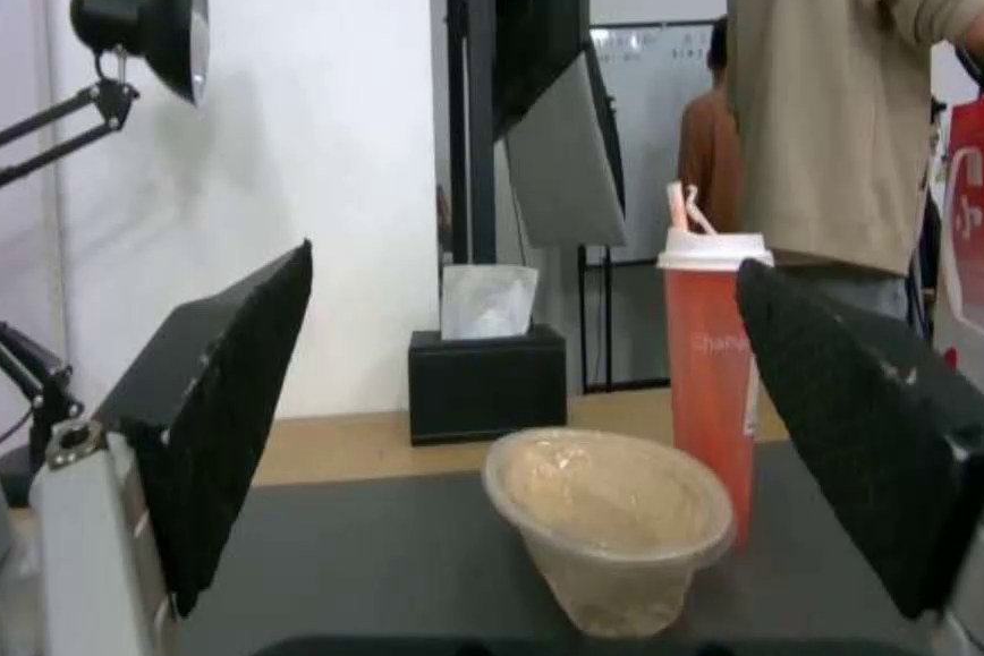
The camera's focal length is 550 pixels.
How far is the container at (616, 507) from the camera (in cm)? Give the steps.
True size ≈ 16.2 cm
Endpoints: (564, 429), (683, 608)
Apparent size = √((683 - 564)² + (608 - 429)²) = 215 px
Distance from the camera = focal length × true size / apparent size = 550 × 16.2 / 215 = 41.4 cm
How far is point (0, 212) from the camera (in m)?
0.743
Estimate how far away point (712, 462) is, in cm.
43.9
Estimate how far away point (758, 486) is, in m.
0.543
